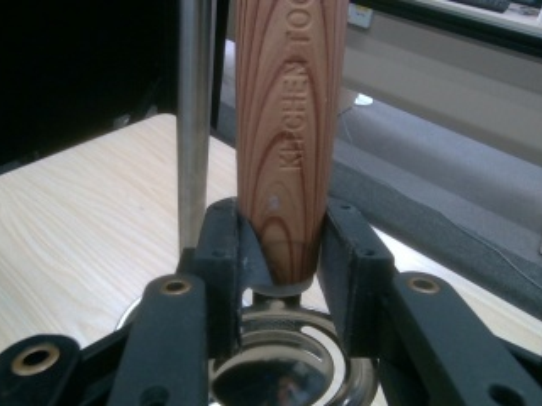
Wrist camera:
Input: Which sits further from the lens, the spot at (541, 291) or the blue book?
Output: not visible
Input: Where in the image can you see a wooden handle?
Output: (292, 127)
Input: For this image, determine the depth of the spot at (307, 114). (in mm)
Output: 85 mm
